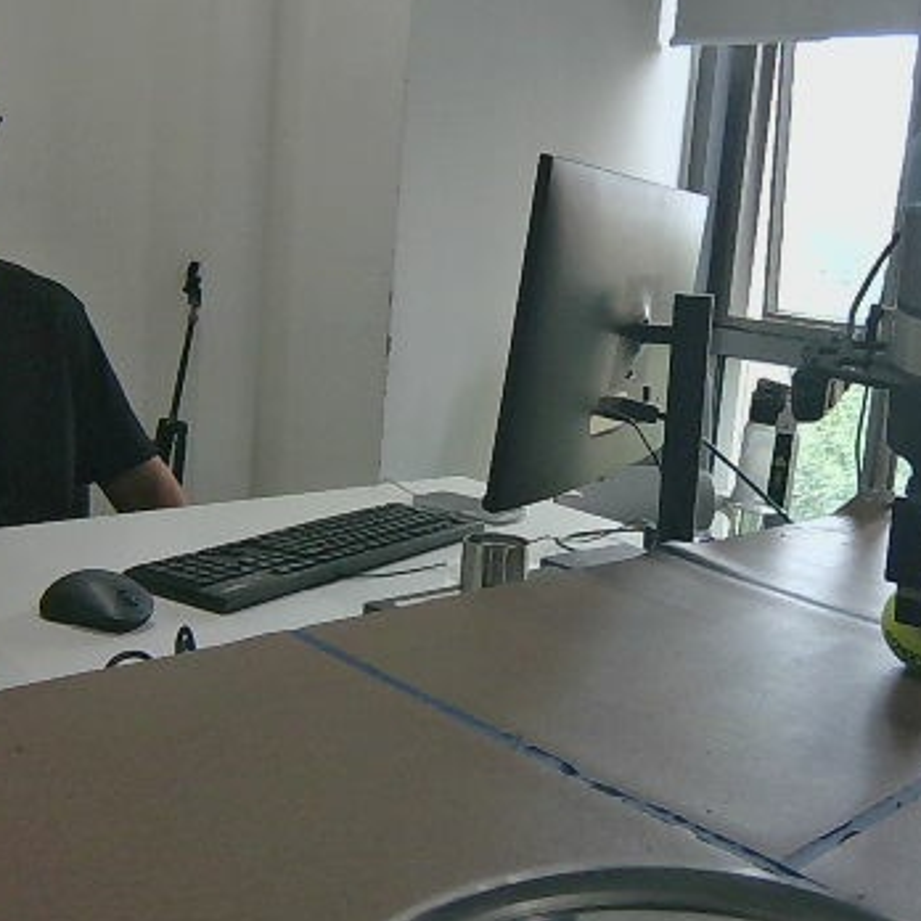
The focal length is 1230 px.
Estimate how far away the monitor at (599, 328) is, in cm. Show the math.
Actual size: about 31.4 cm
Edges: (573, 489), (625, 175)
Size in pixels = sqrt((625 - 573)^2 + (489 - 175)^2) = 318 px
Depth = focal length * actual size / size in pixels = 1230 * 31.4 / 318 = 121.5 cm
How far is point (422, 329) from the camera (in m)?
2.538
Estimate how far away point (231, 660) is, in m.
0.775
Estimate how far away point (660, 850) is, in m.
0.586
